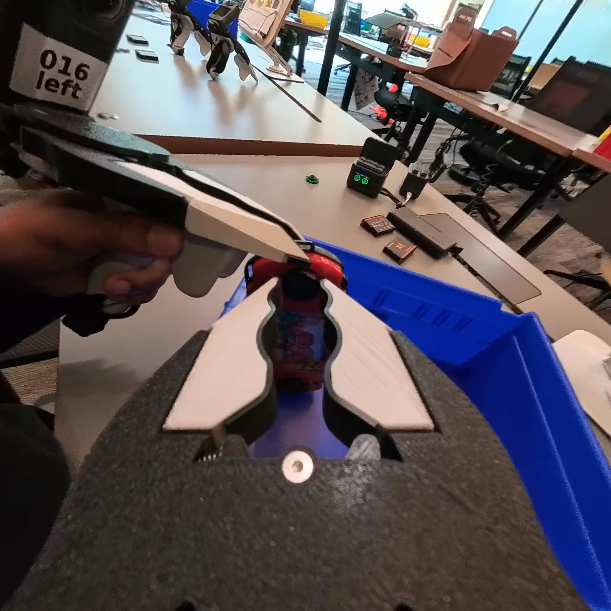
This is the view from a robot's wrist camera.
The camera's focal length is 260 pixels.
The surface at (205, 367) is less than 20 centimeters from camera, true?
Yes
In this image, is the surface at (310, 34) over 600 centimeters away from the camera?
No
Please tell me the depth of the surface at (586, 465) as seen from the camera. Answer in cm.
Around 17.4 centimeters
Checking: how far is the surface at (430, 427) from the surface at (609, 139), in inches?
Around 70.9 inches
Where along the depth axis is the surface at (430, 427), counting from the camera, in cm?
Around 6.4 centimeters
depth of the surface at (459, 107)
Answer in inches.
Around 66.0 inches
